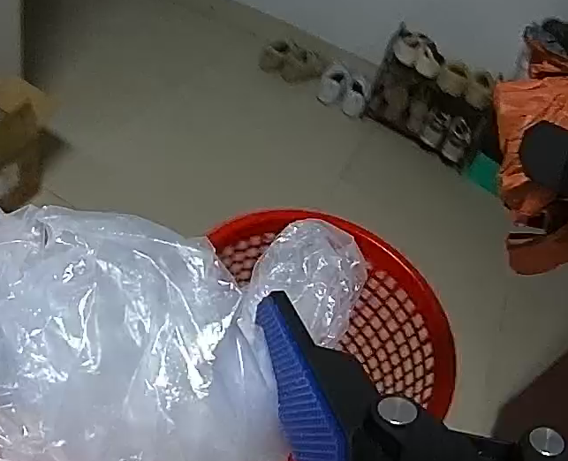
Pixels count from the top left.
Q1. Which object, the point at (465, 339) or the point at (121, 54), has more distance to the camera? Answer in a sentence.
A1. Between the point at (465, 339) and the point at (121, 54), the greater distance from the camera belongs to the point at (121, 54).

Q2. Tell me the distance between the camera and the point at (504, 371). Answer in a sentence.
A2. The distance between the lens and the point at (504, 371) is 4.2 ft.

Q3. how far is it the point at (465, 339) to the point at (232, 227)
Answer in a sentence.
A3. As the crow flies, the point at (465, 339) to the point at (232, 227) is 3.6 ft.

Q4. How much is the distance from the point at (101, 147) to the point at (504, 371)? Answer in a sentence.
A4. Between the point at (101, 147) and the point at (504, 371), the distance is 4.0 ft.

